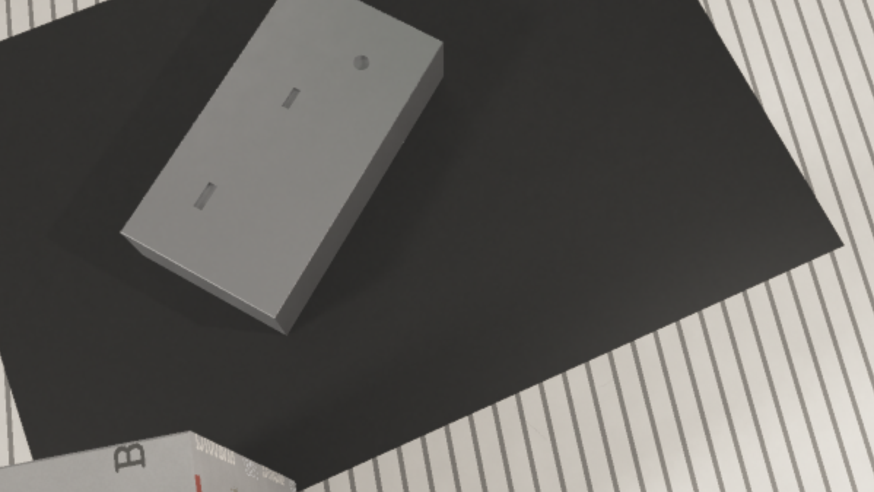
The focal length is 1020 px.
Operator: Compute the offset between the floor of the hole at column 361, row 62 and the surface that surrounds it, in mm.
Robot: 5
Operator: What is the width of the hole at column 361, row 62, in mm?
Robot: 10
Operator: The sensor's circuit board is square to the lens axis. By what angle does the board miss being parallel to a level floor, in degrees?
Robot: 16
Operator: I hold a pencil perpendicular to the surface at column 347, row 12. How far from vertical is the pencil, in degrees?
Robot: 0
